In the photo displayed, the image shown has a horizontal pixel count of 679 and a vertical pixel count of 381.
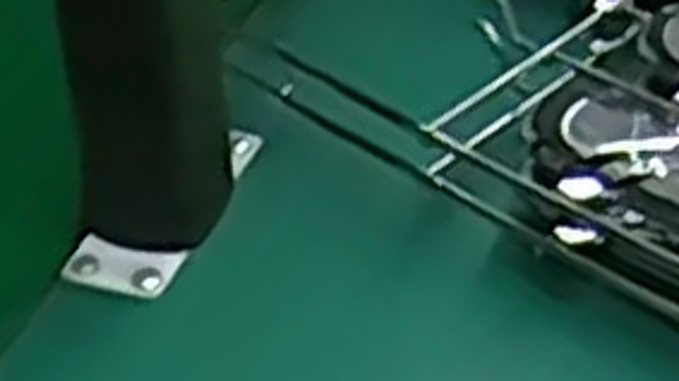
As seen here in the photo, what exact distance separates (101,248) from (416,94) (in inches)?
6.61

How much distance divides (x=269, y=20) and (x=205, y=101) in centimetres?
17.8

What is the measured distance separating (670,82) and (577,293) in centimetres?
9.9

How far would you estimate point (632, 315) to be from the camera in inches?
22.36

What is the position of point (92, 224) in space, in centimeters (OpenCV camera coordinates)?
(-9.4, 1.3, 60.4)

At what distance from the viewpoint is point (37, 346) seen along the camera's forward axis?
0.579 meters

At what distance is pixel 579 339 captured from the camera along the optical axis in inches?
22.35

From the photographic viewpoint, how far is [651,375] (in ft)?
1.820

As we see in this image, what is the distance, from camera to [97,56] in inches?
21.48

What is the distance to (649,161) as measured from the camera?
0.562 metres

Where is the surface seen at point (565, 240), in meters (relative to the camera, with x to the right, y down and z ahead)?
(0.083, 0.019, 0.573)

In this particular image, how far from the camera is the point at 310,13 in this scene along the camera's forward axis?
0.735 metres

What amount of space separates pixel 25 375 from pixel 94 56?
0.117m

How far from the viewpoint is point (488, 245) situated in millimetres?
592

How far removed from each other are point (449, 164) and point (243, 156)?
0.097 meters

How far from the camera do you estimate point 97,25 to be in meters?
0.538

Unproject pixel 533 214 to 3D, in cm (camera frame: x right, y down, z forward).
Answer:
(7.2, 0.9, 57.7)

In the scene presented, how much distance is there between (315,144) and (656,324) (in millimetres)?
158
